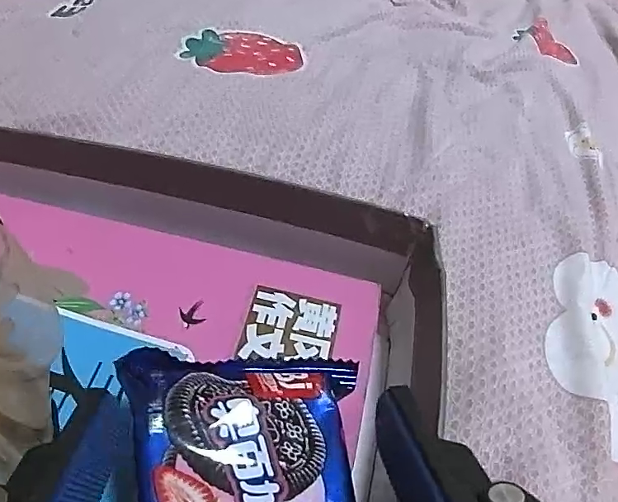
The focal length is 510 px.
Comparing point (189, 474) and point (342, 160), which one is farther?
point (342, 160)

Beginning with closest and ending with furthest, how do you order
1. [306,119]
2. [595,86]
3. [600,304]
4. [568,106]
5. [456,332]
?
[456,332] < [600,304] < [306,119] < [568,106] < [595,86]

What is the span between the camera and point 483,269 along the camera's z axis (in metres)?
0.21

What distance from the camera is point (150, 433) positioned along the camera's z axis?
0.359 ft

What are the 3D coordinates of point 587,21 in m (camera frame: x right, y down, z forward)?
(0.316, -0.253, 0.462)

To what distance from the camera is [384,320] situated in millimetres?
180

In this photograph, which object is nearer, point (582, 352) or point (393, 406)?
point (393, 406)

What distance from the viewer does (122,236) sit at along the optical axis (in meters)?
0.19

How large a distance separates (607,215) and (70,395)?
0.28 metres

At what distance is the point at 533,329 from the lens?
194 mm

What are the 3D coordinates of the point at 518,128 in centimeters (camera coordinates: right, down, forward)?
(13.3, -7.7, 29.4)

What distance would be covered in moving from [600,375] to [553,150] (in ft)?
0.51

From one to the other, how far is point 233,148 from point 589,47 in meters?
0.39

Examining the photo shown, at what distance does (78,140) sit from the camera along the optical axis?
0.617 feet

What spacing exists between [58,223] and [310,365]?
0.12 m

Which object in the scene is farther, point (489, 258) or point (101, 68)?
point (101, 68)

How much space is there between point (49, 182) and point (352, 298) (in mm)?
135

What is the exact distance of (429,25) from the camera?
1.235ft

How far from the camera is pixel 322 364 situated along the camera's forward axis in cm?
14.0

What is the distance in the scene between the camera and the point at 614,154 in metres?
0.30

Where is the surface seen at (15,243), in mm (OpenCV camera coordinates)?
(-77, -2, 117)

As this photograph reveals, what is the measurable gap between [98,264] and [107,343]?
36 millimetres

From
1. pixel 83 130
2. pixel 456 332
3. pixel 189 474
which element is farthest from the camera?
pixel 83 130
